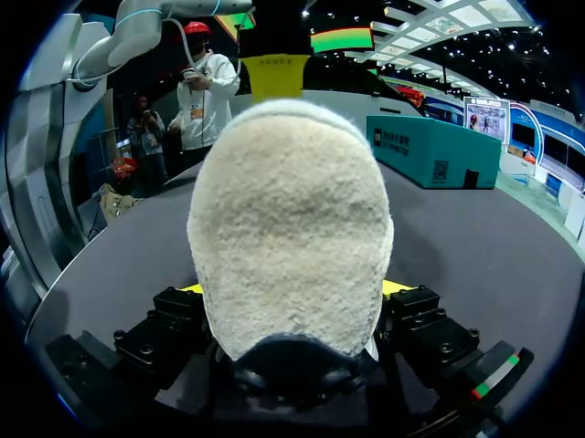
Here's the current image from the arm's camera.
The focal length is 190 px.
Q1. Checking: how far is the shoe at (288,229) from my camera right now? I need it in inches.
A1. 1.7 in or so.

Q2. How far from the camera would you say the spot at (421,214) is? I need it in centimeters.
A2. Estimated at 23.6 cm.

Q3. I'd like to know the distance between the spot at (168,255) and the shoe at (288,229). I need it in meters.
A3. 0.202 m

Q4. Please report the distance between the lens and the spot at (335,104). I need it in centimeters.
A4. I'd estimate 220.6 cm.

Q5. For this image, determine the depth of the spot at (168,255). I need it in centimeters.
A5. 17.9 cm, roughly.

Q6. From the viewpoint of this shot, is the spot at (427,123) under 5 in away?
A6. no

